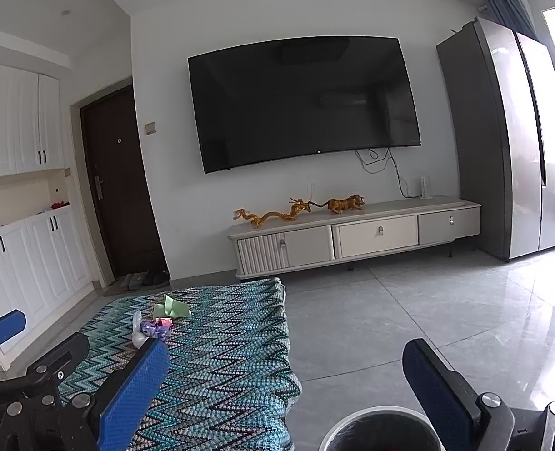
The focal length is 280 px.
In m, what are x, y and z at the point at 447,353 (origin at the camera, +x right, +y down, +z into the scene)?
(0.689, 0.493, 0.889)

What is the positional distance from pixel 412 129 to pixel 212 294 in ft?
6.13

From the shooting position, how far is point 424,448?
1.219ft

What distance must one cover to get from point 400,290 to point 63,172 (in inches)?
126.90

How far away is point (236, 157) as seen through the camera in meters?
1.86

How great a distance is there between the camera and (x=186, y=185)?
1.95 meters

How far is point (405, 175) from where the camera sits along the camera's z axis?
6.437 ft

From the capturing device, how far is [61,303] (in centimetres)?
193.5

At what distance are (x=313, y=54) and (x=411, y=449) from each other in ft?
7.08

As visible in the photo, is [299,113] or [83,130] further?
[83,130]

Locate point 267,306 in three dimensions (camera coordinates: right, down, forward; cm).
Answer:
(-2.1, 17.4, 58.7)

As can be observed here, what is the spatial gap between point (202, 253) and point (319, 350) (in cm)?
124.1

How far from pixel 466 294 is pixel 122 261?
308.9 cm

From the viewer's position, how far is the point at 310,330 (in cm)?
127.0

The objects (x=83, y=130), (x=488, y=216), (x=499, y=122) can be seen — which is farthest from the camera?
(x=83, y=130)

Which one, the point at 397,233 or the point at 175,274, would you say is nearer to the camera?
the point at 397,233

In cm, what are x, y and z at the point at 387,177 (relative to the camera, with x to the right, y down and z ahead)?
(81.4, -37.5, 196.3)

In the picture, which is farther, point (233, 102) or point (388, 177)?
point (388, 177)

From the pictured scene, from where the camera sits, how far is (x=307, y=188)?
1954 millimetres

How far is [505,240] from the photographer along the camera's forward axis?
4.851 feet

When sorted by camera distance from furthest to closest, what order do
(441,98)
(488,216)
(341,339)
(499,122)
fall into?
(441,98), (488,216), (499,122), (341,339)

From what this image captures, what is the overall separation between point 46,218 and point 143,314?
7.258 ft

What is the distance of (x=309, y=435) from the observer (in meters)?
0.67
